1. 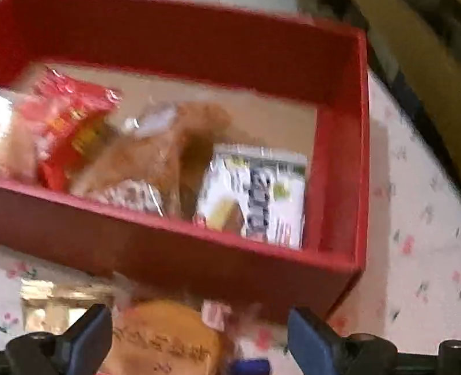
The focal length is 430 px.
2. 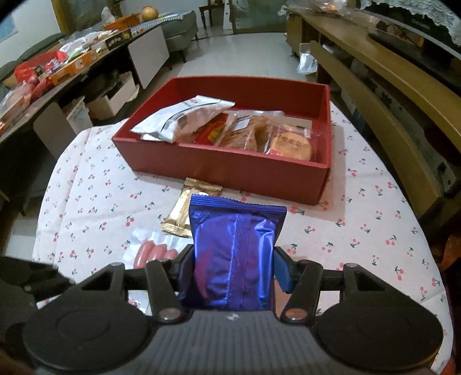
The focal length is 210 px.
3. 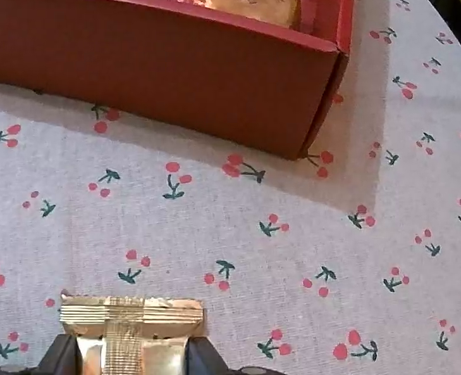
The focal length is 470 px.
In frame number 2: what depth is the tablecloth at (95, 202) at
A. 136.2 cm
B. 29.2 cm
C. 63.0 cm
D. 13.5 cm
B. 29.2 cm
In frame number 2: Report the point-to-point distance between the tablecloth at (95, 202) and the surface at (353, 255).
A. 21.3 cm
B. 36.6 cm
B. 36.6 cm
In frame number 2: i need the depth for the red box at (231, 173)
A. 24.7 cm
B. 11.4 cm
A. 24.7 cm
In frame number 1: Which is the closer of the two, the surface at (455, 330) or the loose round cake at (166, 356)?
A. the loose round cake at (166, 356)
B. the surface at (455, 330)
A. the loose round cake at (166, 356)
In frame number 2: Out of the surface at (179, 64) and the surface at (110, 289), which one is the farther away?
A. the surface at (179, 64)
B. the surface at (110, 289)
A. the surface at (179, 64)
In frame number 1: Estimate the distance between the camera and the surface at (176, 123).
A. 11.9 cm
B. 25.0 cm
B. 25.0 cm
